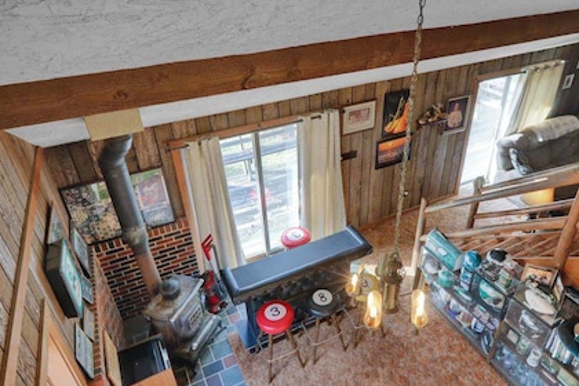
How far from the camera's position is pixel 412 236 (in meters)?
6.00

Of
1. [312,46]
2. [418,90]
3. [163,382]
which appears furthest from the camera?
[418,90]

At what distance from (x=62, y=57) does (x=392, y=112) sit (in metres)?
4.45

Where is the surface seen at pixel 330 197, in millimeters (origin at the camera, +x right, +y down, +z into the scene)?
(581, 64, 5504)

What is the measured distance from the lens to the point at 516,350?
366 cm

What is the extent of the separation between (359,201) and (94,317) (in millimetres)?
3775

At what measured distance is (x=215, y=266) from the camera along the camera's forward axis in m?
5.28

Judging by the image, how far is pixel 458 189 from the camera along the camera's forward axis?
22.1 ft

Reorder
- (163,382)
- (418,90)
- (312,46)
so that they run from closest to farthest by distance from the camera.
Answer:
(312,46), (163,382), (418,90)

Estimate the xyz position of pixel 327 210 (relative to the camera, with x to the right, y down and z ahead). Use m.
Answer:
(0.55, 0.24, 5.55)

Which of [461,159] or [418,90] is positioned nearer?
[418,90]

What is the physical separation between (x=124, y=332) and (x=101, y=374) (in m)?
2.12

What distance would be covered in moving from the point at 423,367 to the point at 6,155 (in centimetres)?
409

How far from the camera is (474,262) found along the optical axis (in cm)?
371

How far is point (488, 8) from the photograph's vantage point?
234 cm

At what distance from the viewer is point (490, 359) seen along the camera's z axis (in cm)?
404

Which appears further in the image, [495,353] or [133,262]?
[133,262]

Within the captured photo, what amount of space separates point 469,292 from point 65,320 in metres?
3.55

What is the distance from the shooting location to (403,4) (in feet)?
6.25

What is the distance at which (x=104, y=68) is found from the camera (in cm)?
185

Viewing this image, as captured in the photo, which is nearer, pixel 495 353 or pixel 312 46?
pixel 312 46

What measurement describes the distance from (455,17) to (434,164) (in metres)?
4.06

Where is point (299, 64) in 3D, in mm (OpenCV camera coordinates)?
(70, -771, 2382)
